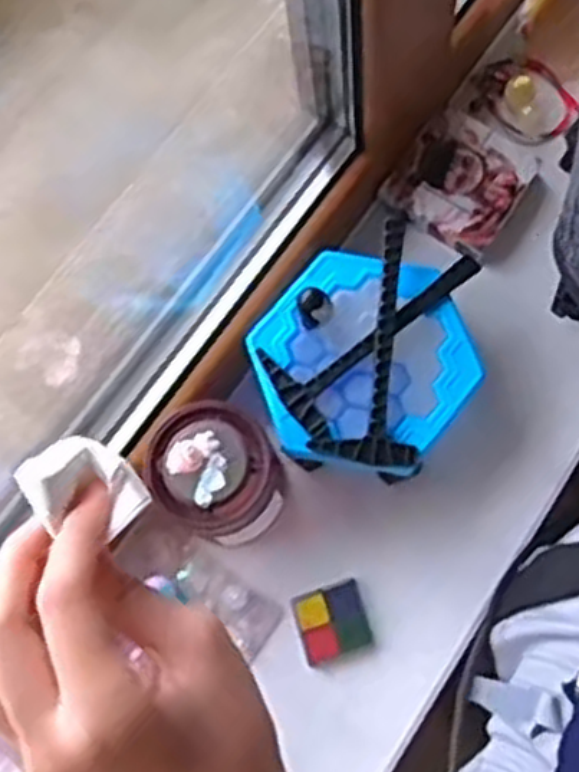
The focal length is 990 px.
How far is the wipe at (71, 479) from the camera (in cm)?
30.4
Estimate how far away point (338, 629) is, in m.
0.56
